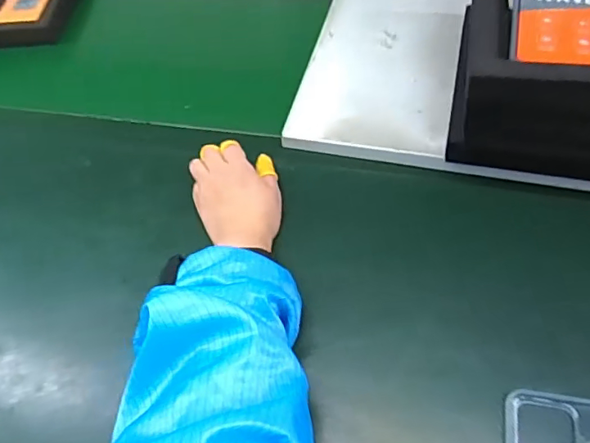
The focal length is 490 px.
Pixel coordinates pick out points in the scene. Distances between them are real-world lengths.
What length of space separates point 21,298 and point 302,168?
0.309 meters

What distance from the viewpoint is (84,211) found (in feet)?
1.728

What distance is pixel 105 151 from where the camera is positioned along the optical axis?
22.30 inches

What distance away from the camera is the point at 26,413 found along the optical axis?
0.421m

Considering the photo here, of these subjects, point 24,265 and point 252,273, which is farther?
point 24,265

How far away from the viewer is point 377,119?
0.529 meters

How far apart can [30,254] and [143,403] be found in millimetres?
260

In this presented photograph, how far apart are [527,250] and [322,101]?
0.848ft

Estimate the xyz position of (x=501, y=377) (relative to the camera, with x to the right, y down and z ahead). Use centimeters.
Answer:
(16.2, 12.3, 39.4)

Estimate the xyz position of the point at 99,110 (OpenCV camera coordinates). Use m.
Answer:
(-0.244, -0.139, 0.609)

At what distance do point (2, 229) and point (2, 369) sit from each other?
6.28 inches

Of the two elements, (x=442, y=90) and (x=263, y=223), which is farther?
(x=442, y=90)

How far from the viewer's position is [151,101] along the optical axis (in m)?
0.613

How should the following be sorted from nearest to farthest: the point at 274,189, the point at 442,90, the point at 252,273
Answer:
the point at 252,273
the point at 274,189
the point at 442,90

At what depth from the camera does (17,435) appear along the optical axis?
0.411 metres

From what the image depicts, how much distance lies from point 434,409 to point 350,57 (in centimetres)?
39.4

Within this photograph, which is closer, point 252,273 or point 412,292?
point 252,273

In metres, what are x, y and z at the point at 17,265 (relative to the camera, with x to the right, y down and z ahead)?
(-0.286, 0.045, 0.507)

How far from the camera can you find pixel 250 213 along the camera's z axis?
456mm

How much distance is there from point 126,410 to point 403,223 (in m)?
0.290

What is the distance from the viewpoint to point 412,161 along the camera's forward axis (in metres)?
0.500

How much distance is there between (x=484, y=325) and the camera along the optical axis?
0.423 meters

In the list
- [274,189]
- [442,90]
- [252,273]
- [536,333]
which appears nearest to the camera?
[252,273]
